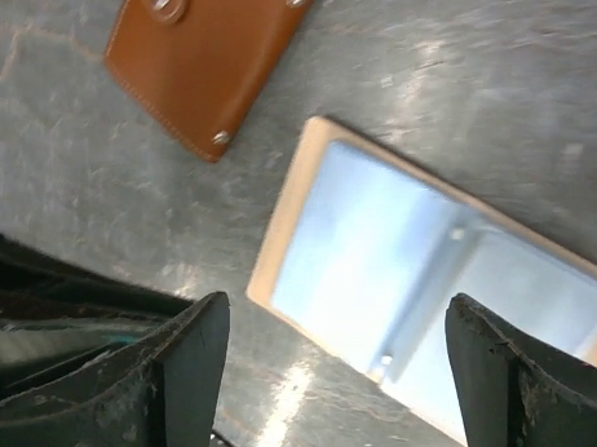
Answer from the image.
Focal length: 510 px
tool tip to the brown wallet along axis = 13.5 centimetres
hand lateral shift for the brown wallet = 5.1 centimetres left
